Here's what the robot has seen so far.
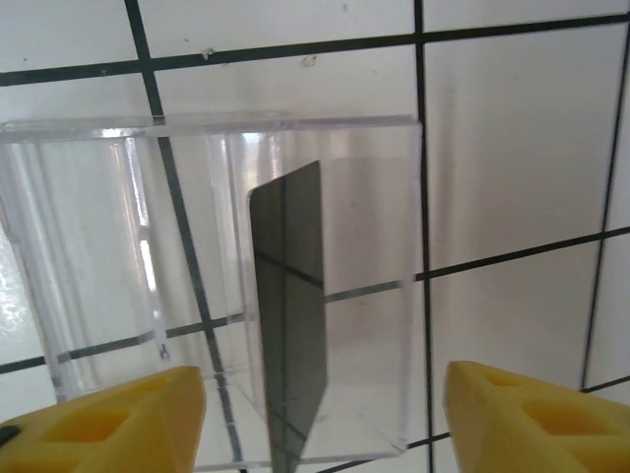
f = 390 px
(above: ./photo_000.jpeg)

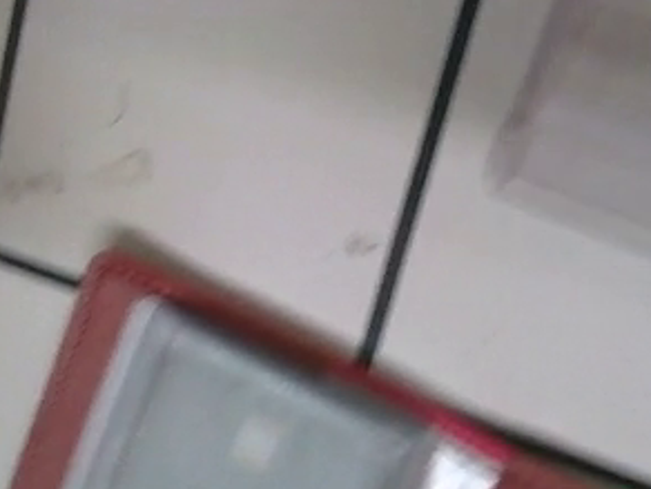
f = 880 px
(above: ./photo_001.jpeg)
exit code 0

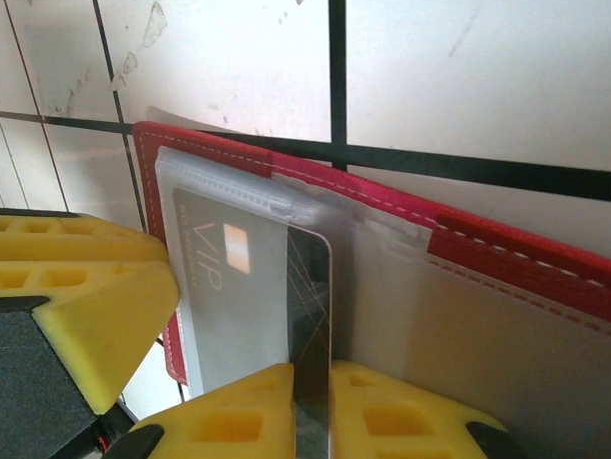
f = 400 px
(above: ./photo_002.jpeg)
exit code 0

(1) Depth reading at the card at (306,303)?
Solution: 84 millimetres
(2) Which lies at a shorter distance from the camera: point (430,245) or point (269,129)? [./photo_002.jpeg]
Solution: point (430,245)
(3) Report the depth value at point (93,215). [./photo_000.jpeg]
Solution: 138 millimetres
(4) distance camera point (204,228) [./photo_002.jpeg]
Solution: 104 millimetres
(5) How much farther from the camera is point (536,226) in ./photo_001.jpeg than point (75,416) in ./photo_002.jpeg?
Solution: 81 millimetres
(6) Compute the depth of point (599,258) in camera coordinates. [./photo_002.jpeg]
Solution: 53 millimetres
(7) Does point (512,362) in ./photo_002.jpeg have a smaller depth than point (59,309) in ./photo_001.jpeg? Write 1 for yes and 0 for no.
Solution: 1
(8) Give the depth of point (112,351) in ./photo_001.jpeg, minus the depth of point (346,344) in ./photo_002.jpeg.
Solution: 118 millimetres
